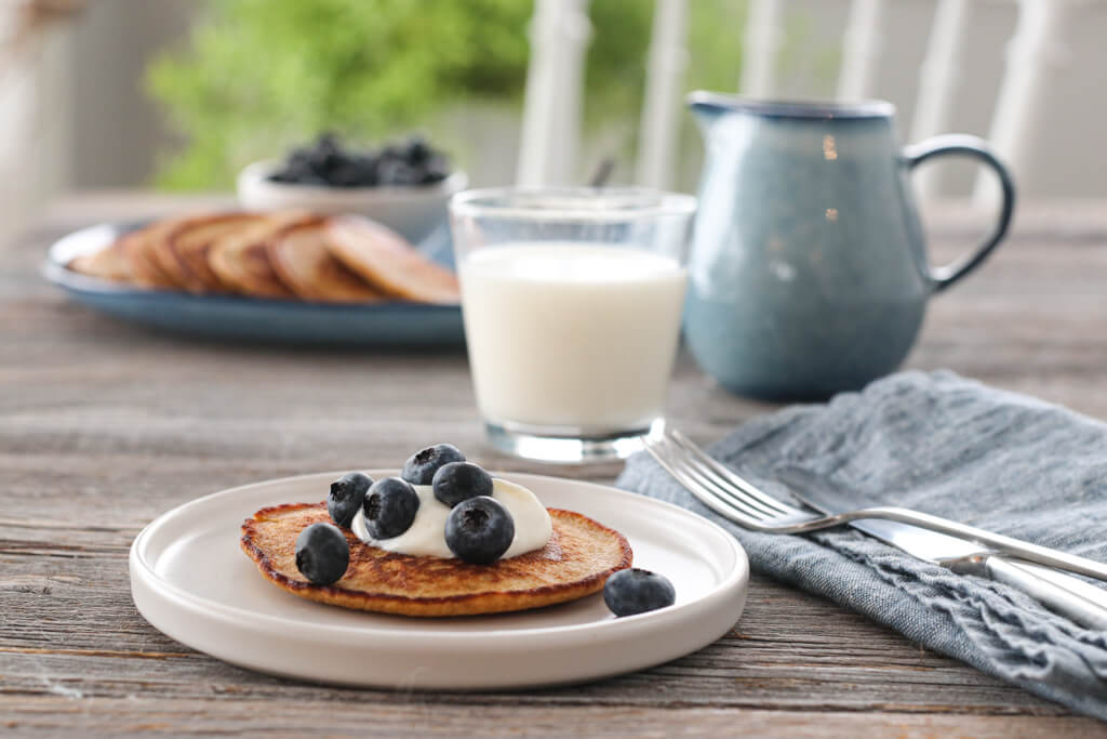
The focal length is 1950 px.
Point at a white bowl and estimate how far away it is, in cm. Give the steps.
Position in the image: (355, 199)
Endpoints: (237, 184), (445, 209)
Size in the image = √((445 - 237)² + (209 - 184)²) = 209 px
Actual size ≈ 10.9 cm
Depth = focal length × actual size / size in the image = 1950 × 10.9 / 209 = 101.7 cm
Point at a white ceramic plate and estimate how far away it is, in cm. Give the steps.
Position in the image: (430, 651)
Endpoints: (134, 598), (741, 603)
Size in the image = √((741 - 134)² + (603 - 598)²) = 607 px
Actual size ≈ 16.2 cm
Depth = focal length × actual size / size in the image = 1950 × 16.2 / 607 = 52.0 cm
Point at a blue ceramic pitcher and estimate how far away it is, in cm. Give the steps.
Position in the image: (813, 245)
Endpoints: (775, 398), (845, 105)
Size in the image = √((845 - 775)² + (398 - 105)²) = 301 px
Actual size ≈ 11.8 cm
Depth = focal length × actual size / size in the image = 1950 × 11.8 / 301 = 76.4 cm
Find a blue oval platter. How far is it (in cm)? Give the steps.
Position in the image: (256, 311)
Endpoints: (43, 274), (462, 330)
Size in the image = √((462 - 43)² + (330 - 274)²) = 423 px
Actual size ≈ 18.3 cm
Depth = focal length × actual size / size in the image = 1950 × 18.3 / 423 = 84.4 cm
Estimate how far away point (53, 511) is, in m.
0.627
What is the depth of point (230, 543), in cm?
57.2
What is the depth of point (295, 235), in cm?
89.8
